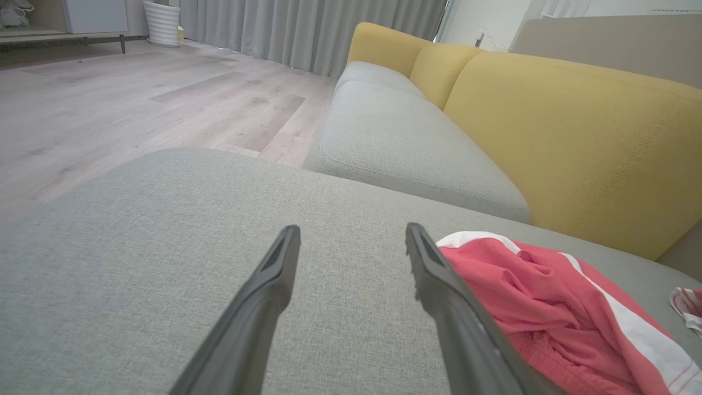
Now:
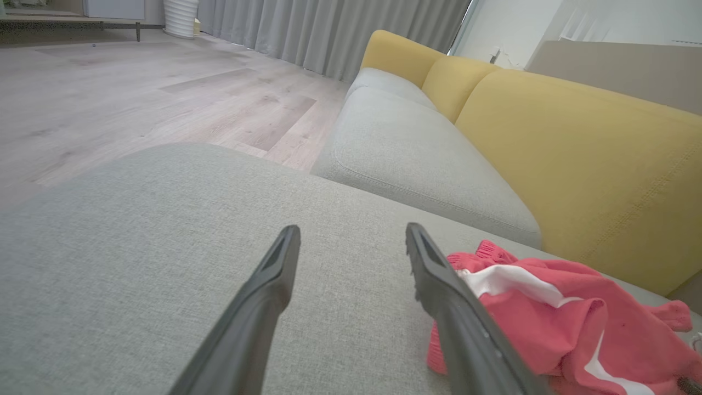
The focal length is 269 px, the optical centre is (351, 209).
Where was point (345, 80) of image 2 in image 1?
[333, 76]
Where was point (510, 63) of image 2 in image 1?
[494, 45]
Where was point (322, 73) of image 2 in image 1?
[310, 71]
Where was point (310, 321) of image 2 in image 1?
[301, 295]
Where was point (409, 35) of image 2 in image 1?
[393, 25]
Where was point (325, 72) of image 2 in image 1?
[312, 69]
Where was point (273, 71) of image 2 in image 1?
[261, 72]
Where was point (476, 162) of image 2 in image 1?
[464, 145]
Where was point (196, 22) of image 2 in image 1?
[180, 29]
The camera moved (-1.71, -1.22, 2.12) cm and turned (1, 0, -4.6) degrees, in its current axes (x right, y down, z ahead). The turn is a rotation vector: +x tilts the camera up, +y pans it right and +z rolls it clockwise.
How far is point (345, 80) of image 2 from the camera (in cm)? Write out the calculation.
Match in image 1: (333, 76)
Lens distortion: small
Without the rotation = (333, 76) rotated by (-1, 0, 4.6) degrees = (344, 81)
Parallax in x = 344 - 345 = -1 px, too small to triangulate
Depth ≈ 347.0 cm
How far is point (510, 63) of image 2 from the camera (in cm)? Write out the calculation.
Match in image 1: (494, 45)
Lens distortion: small
Without the rotation = (494, 45) rotated by (-1, 0, 4.6) degrees = (505, 63)
Parallax in x = 505 - 510 = -5 px, too small to triangulate
Depth ≈ 173.6 cm
